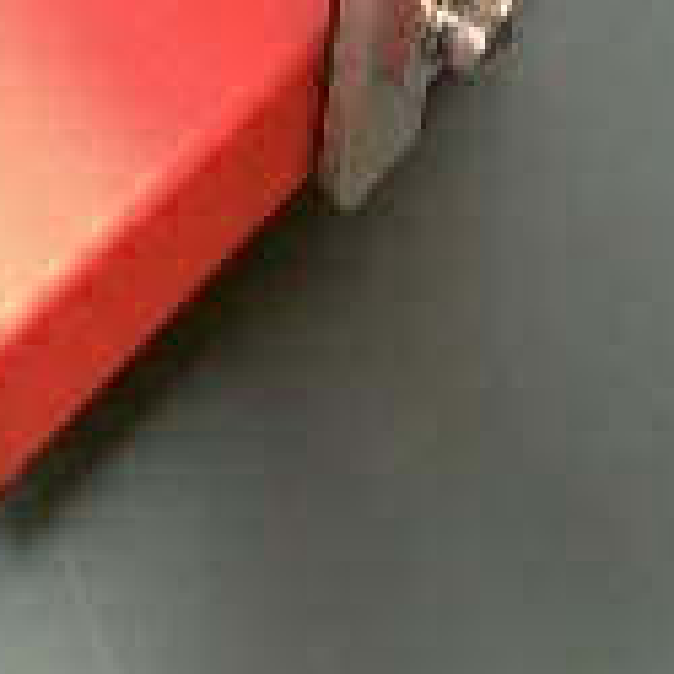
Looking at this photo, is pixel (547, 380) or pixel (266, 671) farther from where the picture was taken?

Pixel (547, 380)

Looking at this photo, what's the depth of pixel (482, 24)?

116 mm

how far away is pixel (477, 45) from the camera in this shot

116 mm

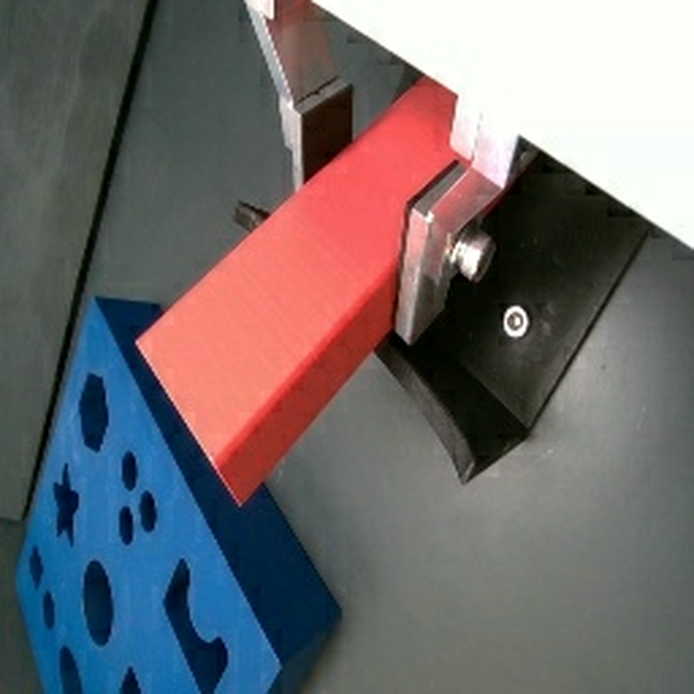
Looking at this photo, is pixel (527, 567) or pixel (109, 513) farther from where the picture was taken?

Pixel (109, 513)

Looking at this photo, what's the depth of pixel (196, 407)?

105 mm

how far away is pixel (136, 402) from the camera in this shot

261 mm

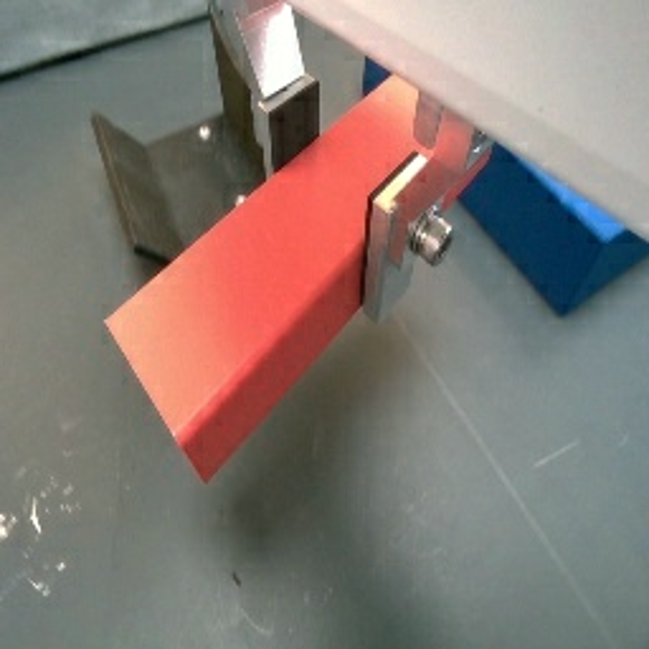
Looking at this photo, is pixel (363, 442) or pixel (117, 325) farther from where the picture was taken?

Pixel (363, 442)

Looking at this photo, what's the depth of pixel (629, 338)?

236 mm

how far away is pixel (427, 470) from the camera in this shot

200 mm

